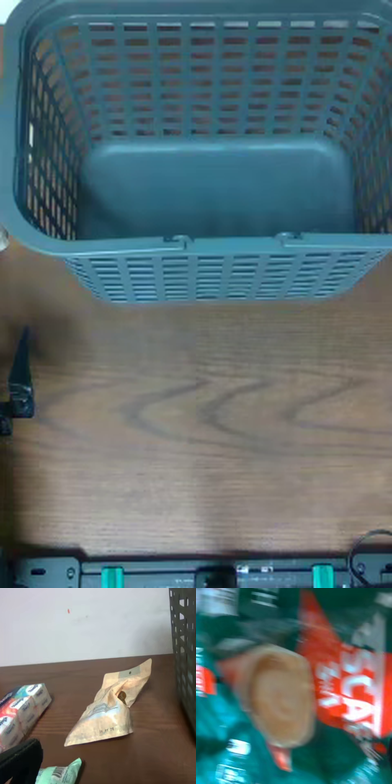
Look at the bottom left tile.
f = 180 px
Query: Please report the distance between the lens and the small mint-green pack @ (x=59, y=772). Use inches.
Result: approx. 9.5 inches
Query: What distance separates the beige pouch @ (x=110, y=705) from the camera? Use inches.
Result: approx. 12.6 inches
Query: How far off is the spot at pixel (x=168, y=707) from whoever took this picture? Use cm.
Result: approx. 36.0 centimetres
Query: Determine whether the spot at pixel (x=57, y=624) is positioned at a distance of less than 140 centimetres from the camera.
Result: yes
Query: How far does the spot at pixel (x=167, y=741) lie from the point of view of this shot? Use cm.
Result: approx. 29.0 centimetres
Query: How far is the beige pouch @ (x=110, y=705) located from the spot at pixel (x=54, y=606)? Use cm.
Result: approx. 41.7 centimetres
